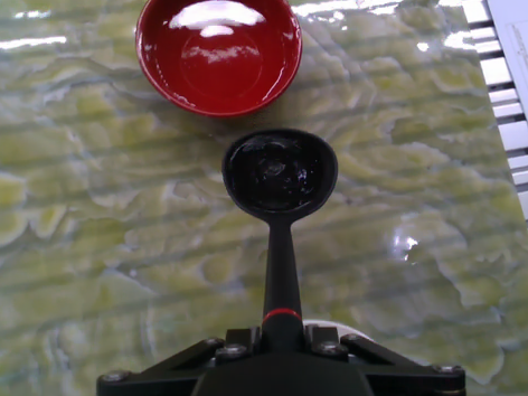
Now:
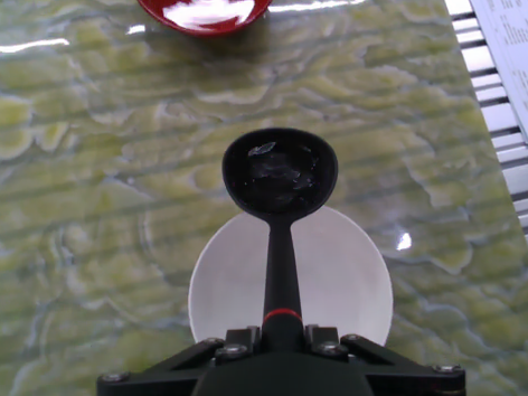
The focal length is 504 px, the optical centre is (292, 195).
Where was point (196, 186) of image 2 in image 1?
[205, 278]
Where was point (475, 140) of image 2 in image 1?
[511, 229]
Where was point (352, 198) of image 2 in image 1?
[375, 294]
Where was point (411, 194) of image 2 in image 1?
[439, 290]
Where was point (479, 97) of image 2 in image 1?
[516, 180]
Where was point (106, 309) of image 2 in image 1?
out of view
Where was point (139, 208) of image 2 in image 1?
[141, 304]
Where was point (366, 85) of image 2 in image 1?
[393, 165]
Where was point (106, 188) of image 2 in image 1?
[106, 281]
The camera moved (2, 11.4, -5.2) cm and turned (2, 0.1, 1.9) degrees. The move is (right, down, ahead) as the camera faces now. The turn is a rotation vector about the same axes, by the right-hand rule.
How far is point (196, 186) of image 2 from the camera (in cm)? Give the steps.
Match in image 1: (205, 278)
Lens distortion: small
With the camera's turn undone = (205, 278) rotated by (-2, -0.1, -1.9) degrees = (207, 299)
Disparity in y = 299 - 186 = 113 px
Pixels from centre = 299 - 195 = 104 px
Depth = (focal length × move down - pixels from centre × move ahead) / disparity = (504 × 11.4 - 104 × (-5.2)) / 113 = (5745.6 - (-540.8)) / 113 = 6286.4 / 113 = 55.6 cm
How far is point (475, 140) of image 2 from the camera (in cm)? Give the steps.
Match in image 1: (511, 229)
Lens distortion: small
With the camera's turn undone = (511, 229) rotated by (-2, -0.1, -1.9) degrees = (512, 239)
Disparity in y = 239 - 140 = 99 px
Pixels from centre = 239 - 195 = 44 px
Depth = (focal length × move down - pixels from centre × move ahead) / disparity = (504 × 11.4 - 44 × (-5.2)) / 99 = (5745.6 - (-228.8)) / 99 = 5974.4 / 99 = 60.3 cm
